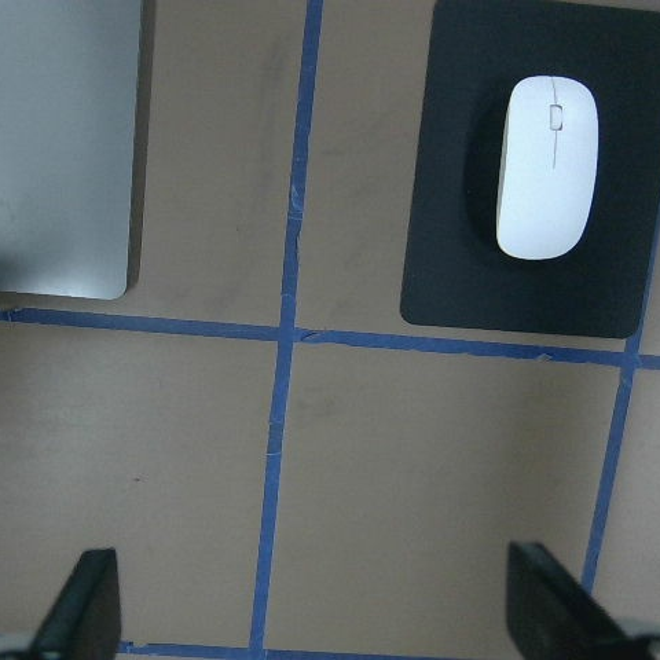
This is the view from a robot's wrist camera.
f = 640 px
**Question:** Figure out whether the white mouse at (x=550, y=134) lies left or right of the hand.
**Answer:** right

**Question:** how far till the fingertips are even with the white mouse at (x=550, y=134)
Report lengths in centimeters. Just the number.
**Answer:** 24.5

